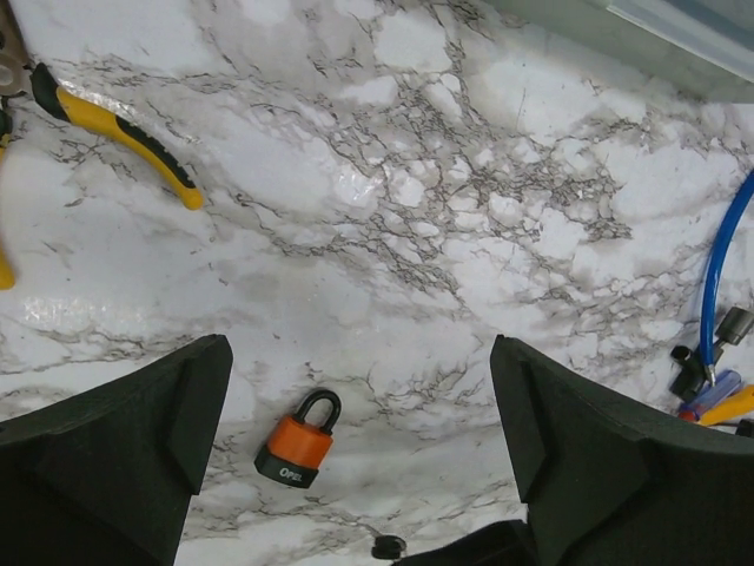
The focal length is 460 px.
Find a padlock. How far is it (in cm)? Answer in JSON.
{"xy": [295, 451], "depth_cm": 33.1}
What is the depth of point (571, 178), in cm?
40.0
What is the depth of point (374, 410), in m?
0.378
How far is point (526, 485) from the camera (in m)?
0.120
